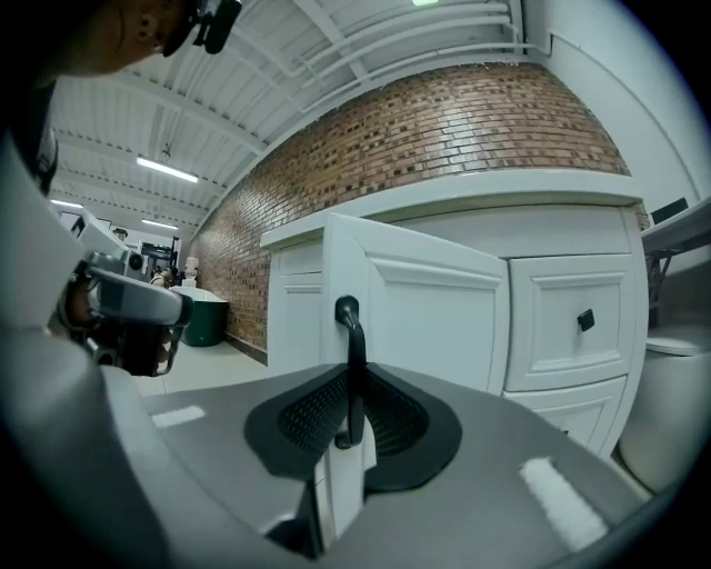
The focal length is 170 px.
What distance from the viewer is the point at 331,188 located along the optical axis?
3.629 feet

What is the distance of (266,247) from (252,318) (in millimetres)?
1328

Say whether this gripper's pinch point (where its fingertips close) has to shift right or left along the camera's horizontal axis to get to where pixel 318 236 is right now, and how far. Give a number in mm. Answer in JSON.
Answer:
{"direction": "left", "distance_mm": 93}

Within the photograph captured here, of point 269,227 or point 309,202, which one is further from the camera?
point 269,227

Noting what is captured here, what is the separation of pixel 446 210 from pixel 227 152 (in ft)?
12.427

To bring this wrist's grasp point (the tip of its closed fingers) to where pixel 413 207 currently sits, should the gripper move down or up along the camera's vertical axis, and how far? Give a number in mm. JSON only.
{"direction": "up", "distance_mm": 190}

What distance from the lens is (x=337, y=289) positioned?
0.117 meters

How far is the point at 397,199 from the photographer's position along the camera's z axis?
0.292m

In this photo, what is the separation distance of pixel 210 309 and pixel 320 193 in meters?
1.836

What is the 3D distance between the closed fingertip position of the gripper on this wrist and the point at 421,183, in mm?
311

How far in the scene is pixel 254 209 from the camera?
1.745 meters

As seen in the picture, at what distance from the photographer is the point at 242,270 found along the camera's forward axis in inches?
67.94

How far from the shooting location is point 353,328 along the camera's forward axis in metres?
0.104

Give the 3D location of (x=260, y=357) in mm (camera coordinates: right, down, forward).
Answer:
(-895, 699, 1370)

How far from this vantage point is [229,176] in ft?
8.785

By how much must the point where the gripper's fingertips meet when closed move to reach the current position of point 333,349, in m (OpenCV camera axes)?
(-0.008, -0.007, 0.004)

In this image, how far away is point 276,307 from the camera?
1.673 feet

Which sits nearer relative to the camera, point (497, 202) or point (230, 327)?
point (497, 202)

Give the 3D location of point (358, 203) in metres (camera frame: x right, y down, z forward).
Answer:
(0.004, -0.166, 0.335)

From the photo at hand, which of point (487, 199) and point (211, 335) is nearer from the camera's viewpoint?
point (487, 199)

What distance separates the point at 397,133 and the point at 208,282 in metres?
3.721

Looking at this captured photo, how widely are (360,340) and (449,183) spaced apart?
0.296 m

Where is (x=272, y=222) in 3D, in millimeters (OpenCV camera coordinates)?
(-806, -577, 1473)

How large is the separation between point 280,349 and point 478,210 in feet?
2.031

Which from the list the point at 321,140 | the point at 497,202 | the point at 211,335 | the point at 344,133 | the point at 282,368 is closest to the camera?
the point at 497,202

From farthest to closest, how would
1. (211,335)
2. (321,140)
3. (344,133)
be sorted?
(211,335), (321,140), (344,133)

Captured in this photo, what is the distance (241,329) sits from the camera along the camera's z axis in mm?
1643
